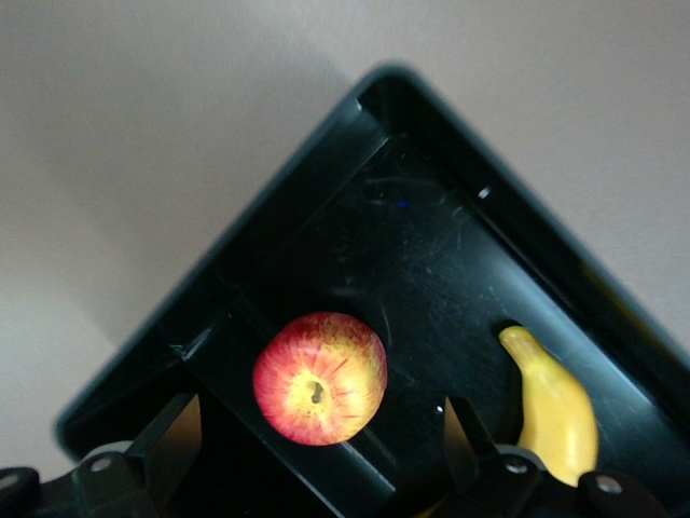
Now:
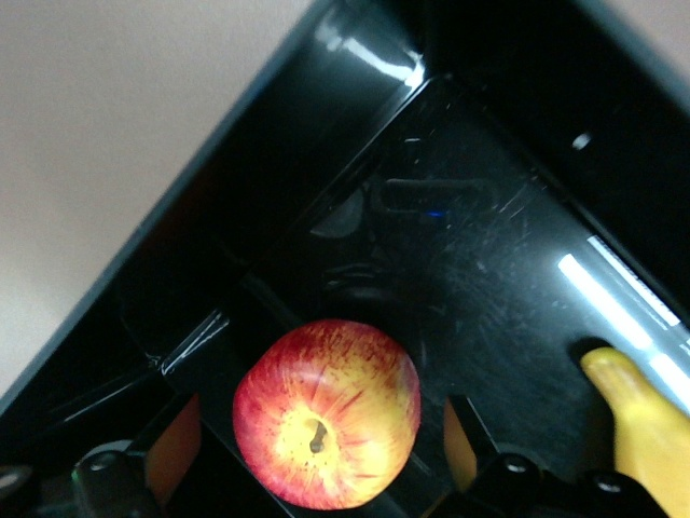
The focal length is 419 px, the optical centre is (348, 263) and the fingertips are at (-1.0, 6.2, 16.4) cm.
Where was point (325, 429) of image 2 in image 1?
[322, 387]
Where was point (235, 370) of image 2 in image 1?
[245, 354]
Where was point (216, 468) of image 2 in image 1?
[229, 432]
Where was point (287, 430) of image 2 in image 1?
[294, 389]
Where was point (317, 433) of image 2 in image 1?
[316, 390]
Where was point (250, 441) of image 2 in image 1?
[268, 398]
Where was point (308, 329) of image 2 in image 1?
[306, 319]
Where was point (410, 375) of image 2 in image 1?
[379, 349]
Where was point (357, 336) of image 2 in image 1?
[341, 322]
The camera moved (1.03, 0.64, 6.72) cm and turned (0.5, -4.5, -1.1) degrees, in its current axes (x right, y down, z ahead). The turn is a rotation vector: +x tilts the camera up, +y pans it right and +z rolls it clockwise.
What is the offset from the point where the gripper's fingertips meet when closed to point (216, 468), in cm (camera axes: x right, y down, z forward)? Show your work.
Match in image 1: (229, 432)
Lens distortion: small
Without the rotation = (229, 432) rotated by (-0.5, 4.5, 1.1) degrees = (260, 431)
Parallax in x = 260 - 216 = 44 px
Pixels from centre = 260 - 348 = -88 px
Depth = (focal length * move right - pixels from centre * move ahead) / parallax = (419 * 1.03 - (-88) * 6.72) / 44 = (431.57 - (-591.36)) / 44 = 1022.93 / 44 = 23.2 cm
Right of the camera ~ -7.4 cm
Down from the camera ~ 11.5 cm
From the fingertips = (right, down, depth) - fingertips = (-7.4, 11.5, 23.2) - (-1.0, 6.2, 16.4) = (-6.4, 5.3, 6.8) cm
Between the fingers? no
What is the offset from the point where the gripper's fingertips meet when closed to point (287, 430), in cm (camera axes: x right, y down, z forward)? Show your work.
Match in image 1: (294, 389)
Lens distortion: small
Without the rotation = (294, 389) rotated by (-0.5, 4.5, 1.1) degrees = (325, 391)
Parallax in y = 391 - 430 = -39 px
Pixels from centre = 391 - 263 = 128 px
Depth = (focal length * move down - pixels from centre * move ahead) / parallax = (419 * 0.64 - 128 * 6.72) / (-39) = (268.16 - 860.16) / (-39) = -592 / (-39) = 15.2 cm
Right of the camera = (x - centre x) * depth / focal length = (287 - 348) * 15.2 / 419 = -2.2 cm
Down from the camera = (y - centre y) * depth / focal length = (430 - 263) * 15.2 / 419 = 6.1 cm
From the fingertips = (right, down, depth) - fingertips = (-2.2, 6.1, 15.2) - (-1.0, 6.2, 16.4) = (-1.2, -0.1, -1.2) cm
Between the fingers? yes
